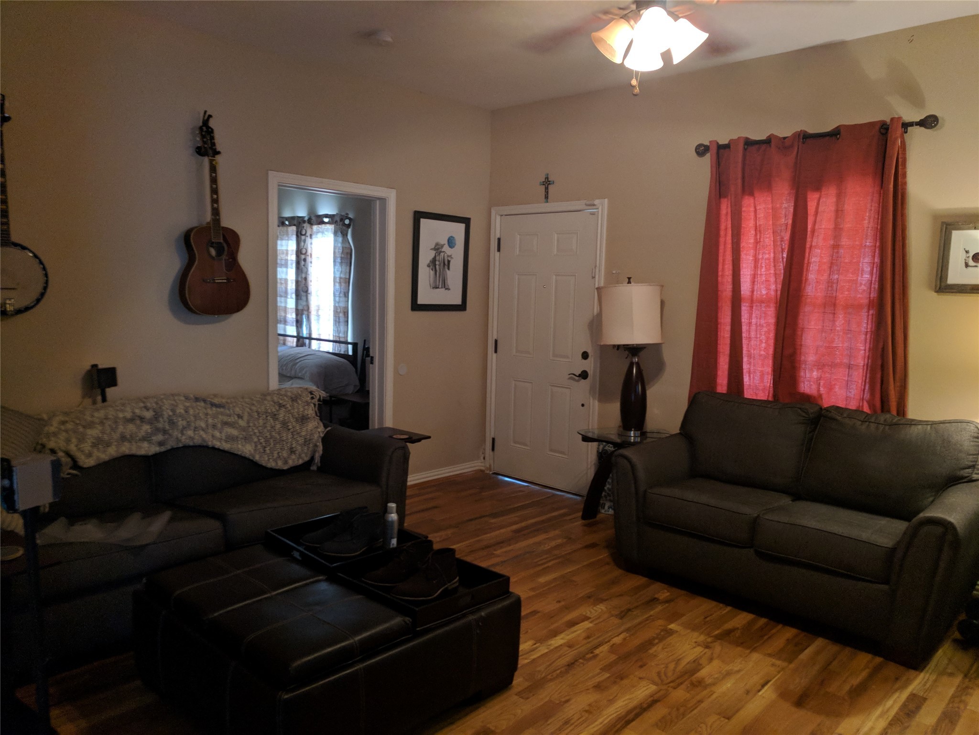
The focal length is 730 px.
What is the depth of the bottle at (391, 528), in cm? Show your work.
Edges: (391, 502), (391, 548)
Physical size ≈ 19.4 cm
Size in the image = 548 − 502 = 46 px
Distance = focal length × physical size ÷ size in the image = 730 × 19.4 ÷ 46 = 307.9 cm
